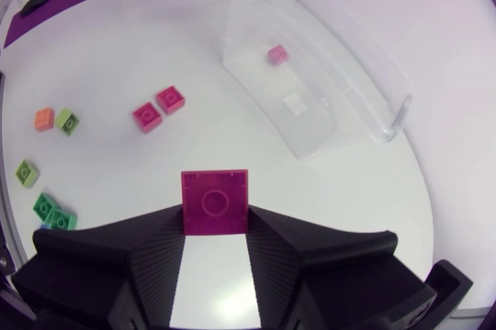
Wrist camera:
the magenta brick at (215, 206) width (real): 3.1 cm.
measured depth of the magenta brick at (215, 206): 9.7 cm.
